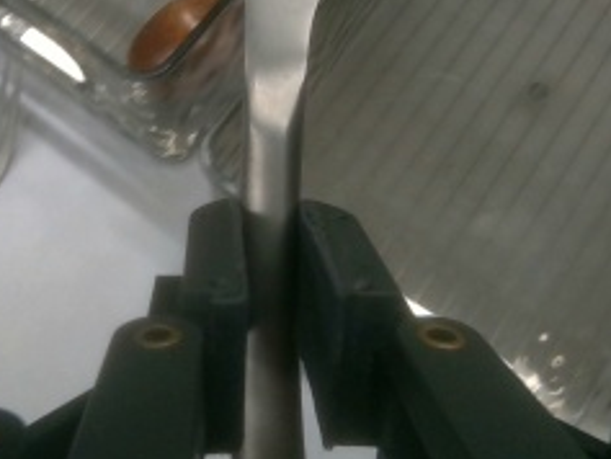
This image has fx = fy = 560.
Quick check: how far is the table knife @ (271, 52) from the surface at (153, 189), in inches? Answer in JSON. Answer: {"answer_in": 5.6}
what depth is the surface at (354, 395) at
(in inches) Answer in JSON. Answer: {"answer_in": 3.0}
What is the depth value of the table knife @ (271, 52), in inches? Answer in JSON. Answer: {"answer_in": 3.7}
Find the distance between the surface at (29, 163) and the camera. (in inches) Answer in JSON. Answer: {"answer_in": 8.7}
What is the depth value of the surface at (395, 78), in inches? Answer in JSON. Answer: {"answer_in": 9.7}
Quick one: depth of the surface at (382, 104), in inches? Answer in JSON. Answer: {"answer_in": 9.5}
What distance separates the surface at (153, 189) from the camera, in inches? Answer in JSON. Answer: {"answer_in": 8.8}
